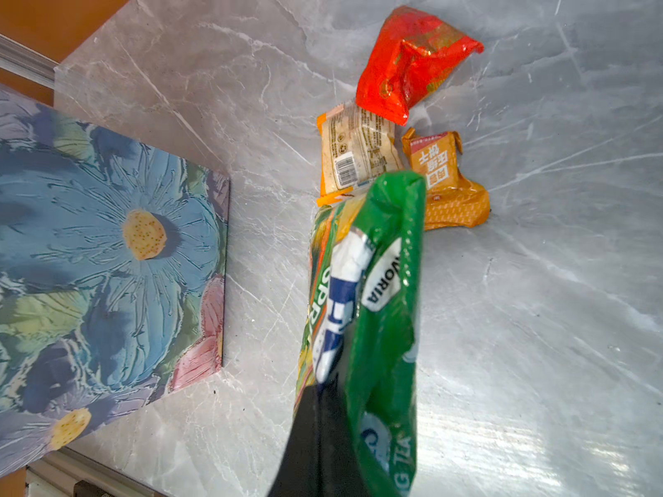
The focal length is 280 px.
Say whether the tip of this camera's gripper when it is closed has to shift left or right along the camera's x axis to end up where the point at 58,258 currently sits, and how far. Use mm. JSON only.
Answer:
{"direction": "left", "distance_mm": 162}

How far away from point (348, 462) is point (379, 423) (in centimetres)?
2.4

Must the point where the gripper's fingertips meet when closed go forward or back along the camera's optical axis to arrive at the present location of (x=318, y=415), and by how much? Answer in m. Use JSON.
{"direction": "back", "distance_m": 0.017}

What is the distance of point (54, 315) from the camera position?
0.162 m

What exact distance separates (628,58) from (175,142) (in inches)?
17.85

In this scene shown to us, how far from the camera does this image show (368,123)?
22.8 cm

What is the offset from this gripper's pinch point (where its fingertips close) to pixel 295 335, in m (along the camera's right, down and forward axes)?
(-0.031, 0.033, 0.184)

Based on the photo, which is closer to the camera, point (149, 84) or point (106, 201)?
point (106, 201)

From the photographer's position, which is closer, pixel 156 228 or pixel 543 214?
pixel 543 214

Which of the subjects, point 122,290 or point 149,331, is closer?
point 122,290

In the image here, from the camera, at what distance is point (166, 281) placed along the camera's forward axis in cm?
23.6

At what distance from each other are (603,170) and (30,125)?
0.354 m

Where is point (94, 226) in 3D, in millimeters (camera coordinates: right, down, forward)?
(-163, -14, 183)

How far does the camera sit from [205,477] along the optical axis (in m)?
0.324

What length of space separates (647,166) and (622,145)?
1.8 centimetres

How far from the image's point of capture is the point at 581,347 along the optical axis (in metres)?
0.188

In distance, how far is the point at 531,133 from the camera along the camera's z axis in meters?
0.204

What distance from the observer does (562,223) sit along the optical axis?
194mm

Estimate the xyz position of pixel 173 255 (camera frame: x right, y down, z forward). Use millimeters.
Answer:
(-142, 5, 243)

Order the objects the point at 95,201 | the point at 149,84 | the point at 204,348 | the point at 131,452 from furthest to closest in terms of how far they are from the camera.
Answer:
the point at 149,84 → the point at 131,452 → the point at 204,348 → the point at 95,201

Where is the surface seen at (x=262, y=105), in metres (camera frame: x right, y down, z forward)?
(-0.079, -0.153, 0.312)

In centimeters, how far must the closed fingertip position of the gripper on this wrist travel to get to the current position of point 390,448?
2.6

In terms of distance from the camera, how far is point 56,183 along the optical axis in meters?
0.163

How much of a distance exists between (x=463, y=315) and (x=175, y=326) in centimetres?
24.3

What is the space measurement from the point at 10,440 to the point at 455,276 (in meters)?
0.297

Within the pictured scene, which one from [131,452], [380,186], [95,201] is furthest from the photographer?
[131,452]

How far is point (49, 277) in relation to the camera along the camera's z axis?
15.9 centimetres
